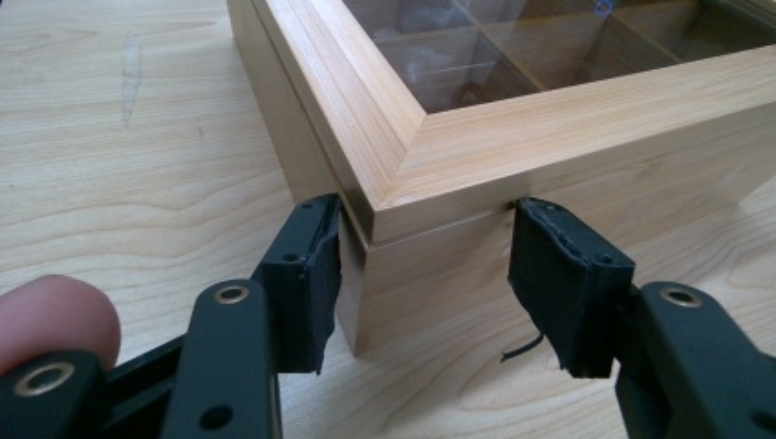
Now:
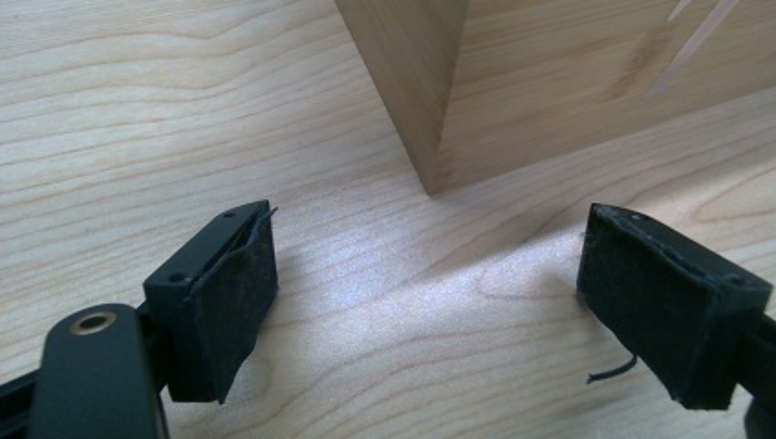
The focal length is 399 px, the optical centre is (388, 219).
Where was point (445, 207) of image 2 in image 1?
[362, 363]
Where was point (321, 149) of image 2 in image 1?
hidden
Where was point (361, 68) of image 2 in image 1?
hidden
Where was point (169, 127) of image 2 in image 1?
[142, 292]
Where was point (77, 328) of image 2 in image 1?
on the gripper
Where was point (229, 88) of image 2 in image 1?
[195, 257]
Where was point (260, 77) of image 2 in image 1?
[221, 247]
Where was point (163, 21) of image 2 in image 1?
[142, 192]
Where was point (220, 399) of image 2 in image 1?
on the gripper
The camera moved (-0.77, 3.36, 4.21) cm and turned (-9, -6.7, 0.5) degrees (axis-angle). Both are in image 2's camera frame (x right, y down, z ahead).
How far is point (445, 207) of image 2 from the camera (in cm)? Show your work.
Same point in image 1: (362, 363)
Lens distortion: small
Without the rotation = (362, 363) rotated by (9, 6.7, -0.5) degrees = (410, 295)
Disparity in y = 295 - 207 = 88 px
Pixels from centre = 295 - 219 = 76 px
Depth = (focal length * move down - pixels from centre * move ahead) / disparity = (399 * 3.36 - 76 * 4.21) / 88 = (1340.64 - 319.96) / 88 = 1020.68 / 88 = 11.6 cm
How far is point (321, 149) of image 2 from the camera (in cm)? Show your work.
Same point in image 1: hidden, so can't triangulate
Estimated depth ≈ 12.3 cm
